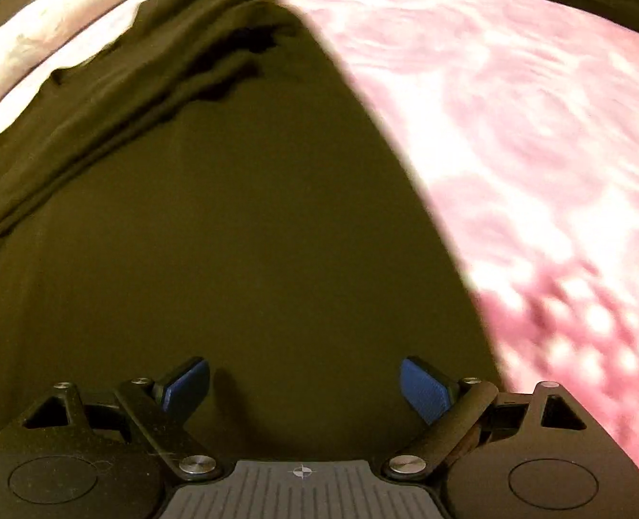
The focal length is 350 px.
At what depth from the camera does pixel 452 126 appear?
0.654 ft

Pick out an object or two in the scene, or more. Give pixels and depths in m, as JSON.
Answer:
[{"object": "bedspread", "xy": [541, 160], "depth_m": 0.179}]

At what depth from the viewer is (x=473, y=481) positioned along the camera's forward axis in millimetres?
49

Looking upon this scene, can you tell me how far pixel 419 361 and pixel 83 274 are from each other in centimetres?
22.5

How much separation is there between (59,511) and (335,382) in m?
0.136

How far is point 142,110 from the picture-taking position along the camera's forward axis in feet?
0.805

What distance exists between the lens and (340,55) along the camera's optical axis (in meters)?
0.240

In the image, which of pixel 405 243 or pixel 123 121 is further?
pixel 123 121

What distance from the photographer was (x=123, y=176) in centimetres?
23.7

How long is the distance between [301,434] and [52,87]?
509 millimetres

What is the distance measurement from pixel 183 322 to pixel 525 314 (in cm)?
18.1

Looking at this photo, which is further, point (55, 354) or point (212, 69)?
point (212, 69)

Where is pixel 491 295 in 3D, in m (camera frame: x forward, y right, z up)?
(0.160, 0.085, -0.017)

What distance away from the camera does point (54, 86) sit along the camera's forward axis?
0.336 metres

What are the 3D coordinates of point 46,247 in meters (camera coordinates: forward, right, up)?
(0.231, -0.227, 0.013)

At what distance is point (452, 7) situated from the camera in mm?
245

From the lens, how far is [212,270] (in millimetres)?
192

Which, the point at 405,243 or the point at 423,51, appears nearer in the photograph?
the point at 405,243
